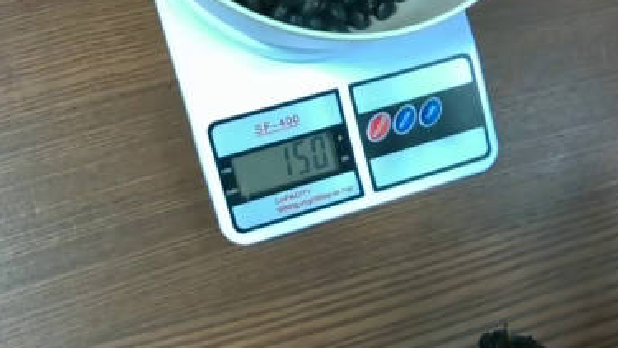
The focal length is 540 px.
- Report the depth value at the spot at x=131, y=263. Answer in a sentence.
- That's 26.1 centimeters.
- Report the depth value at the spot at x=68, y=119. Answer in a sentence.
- That's 25.7 centimeters.
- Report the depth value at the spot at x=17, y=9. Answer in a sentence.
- That's 25.4 centimeters.
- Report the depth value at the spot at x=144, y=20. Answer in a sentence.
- That's 26.8 centimeters.
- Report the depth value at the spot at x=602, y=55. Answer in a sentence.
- That's 33.1 centimeters.
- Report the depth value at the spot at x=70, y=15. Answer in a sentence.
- That's 26.0 centimeters.
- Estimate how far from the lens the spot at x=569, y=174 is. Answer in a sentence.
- The depth is 32.1 centimeters.
